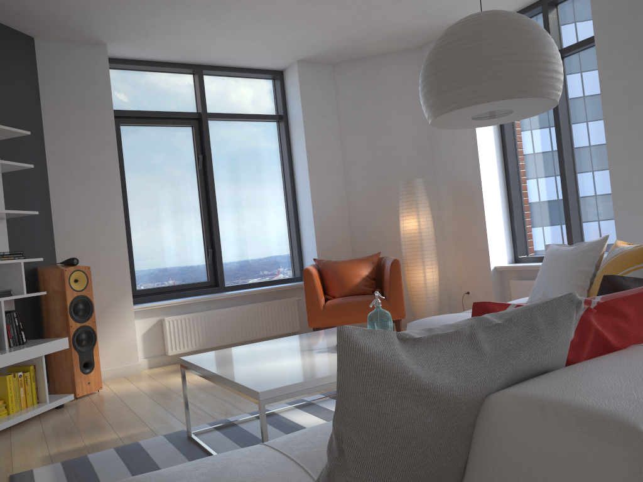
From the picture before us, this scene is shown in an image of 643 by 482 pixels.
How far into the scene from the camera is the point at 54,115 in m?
4.80

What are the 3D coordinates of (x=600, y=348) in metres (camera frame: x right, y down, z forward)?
(0.56, 0.22, 1.11)

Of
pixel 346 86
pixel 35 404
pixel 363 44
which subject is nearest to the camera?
pixel 35 404

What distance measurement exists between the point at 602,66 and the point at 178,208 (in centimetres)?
405

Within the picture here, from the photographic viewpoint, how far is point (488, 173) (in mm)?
5472

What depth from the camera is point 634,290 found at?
1.20 m

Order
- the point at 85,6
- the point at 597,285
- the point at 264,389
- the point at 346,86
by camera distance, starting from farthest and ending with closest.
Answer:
the point at 346,86, the point at 85,6, the point at 597,285, the point at 264,389

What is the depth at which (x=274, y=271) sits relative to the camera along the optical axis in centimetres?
625

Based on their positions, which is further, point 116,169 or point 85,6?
point 116,169

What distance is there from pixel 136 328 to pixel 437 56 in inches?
155

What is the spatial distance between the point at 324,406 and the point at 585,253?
71.2 inches

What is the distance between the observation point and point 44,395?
3921 mm

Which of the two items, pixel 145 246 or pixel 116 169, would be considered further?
pixel 145 246

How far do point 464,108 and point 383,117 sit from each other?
397 cm

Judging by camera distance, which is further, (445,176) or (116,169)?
(445,176)

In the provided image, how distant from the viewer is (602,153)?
482 cm

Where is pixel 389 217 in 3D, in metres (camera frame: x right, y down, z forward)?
(0.74, -0.26, 6.12)

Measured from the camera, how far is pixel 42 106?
187 inches

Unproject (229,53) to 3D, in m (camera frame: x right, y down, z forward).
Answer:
(-0.93, -1.89, 5.61)

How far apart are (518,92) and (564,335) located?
1439mm

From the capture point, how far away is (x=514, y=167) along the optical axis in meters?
5.58

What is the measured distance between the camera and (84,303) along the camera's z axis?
4.37 meters

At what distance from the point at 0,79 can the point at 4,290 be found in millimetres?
1715
